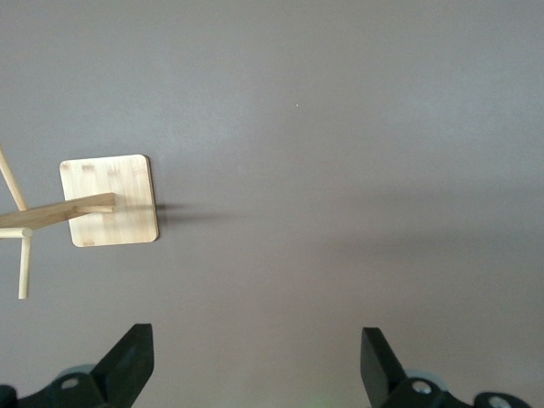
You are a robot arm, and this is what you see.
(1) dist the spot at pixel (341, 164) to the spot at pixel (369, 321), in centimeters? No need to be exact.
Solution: 31 centimeters
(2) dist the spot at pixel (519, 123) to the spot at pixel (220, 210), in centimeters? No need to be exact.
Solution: 55 centimeters
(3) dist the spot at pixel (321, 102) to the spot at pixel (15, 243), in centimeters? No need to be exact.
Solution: 63 centimeters
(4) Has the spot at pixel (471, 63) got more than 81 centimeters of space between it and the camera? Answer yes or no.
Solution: no
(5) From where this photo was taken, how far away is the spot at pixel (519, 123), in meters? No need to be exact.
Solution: 0.61 meters
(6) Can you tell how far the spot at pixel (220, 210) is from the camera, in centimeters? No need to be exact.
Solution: 65 centimeters
